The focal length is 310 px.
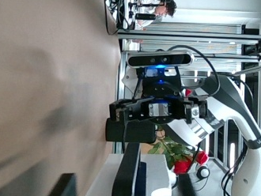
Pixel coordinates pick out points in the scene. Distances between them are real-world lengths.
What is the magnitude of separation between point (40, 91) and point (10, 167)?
0.424 feet

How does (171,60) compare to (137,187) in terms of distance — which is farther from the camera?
(171,60)

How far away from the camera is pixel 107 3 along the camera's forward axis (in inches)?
43.89

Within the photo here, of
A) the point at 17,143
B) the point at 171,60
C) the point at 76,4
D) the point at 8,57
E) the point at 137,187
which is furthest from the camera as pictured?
the point at 76,4

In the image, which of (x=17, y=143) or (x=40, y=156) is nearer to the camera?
(x=17, y=143)

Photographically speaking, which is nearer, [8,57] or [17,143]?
[8,57]

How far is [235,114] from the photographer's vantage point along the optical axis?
589 mm

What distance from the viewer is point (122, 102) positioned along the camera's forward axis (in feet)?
1.691

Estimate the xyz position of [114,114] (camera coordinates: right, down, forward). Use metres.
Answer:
(-0.022, 0.024, 0.461)

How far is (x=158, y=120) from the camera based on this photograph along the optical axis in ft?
1.558

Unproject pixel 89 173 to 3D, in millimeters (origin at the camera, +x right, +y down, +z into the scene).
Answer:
(-120, 218, 921)

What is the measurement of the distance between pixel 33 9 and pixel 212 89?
1.097 ft

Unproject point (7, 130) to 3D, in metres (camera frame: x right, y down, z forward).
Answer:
(-0.145, 0.038, 0.374)

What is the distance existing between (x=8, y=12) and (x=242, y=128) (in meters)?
0.481

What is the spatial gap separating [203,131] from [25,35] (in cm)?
34.9

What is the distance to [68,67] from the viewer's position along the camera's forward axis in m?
0.633

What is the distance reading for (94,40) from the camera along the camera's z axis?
905 millimetres

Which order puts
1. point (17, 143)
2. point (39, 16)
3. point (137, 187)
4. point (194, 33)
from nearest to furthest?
point (137, 187), point (17, 143), point (39, 16), point (194, 33)

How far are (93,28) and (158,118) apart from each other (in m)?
0.493

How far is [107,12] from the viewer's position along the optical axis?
1150mm

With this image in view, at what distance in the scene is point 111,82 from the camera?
1352 millimetres

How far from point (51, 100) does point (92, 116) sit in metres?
0.392

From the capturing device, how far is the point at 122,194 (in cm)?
19.6
